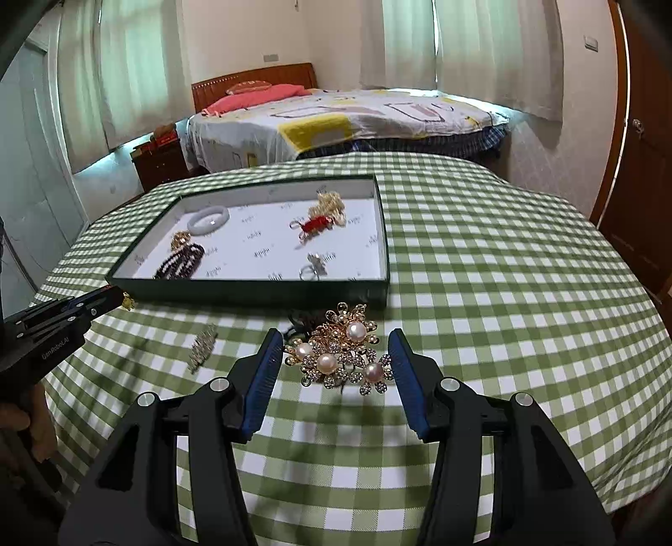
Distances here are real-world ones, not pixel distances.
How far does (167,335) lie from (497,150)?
184.5 centimetres

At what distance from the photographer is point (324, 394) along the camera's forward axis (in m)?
0.17

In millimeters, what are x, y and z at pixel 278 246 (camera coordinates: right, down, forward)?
(-67, -28, 295)

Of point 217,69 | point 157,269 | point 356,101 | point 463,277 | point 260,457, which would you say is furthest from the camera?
point 217,69

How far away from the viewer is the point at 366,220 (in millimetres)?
321

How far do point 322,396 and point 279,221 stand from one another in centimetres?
24.2

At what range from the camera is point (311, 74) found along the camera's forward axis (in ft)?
7.63

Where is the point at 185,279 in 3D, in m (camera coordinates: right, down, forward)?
(-0.138, 0.008, 0.209)

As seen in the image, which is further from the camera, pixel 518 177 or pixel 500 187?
pixel 518 177

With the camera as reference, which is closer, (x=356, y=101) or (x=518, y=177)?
(x=356, y=101)

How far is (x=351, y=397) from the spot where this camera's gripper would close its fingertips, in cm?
6.0

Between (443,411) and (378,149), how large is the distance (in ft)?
2.77

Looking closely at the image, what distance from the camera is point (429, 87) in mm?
1447

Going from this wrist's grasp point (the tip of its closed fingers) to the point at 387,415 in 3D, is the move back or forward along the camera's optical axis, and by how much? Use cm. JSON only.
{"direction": "forward", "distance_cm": 2.0}

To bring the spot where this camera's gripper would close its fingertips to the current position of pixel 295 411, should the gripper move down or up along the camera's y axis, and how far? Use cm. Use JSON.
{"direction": "down", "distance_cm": 5.9}

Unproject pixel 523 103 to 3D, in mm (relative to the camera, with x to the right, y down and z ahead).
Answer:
(1103, -986, 977)

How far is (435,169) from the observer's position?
0.50 metres

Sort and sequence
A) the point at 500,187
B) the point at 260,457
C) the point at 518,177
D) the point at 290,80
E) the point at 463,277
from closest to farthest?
1. the point at 260,457
2. the point at 463,277
3. the point at 500,187
4. the point at 518,177
5. the point at 290,80

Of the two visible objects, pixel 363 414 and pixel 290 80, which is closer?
pixel 363 414

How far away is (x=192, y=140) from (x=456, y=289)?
2.35 m

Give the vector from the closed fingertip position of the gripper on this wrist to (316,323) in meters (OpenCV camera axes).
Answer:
(-0.016, 0.005, 0.072)

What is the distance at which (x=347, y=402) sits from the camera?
15.9 cm

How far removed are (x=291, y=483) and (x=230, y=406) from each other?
0.331 ft

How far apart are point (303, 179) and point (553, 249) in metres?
0.37

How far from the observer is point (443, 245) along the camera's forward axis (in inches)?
10.91

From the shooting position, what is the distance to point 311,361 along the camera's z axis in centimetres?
12.8

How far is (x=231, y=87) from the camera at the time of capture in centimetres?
186.7
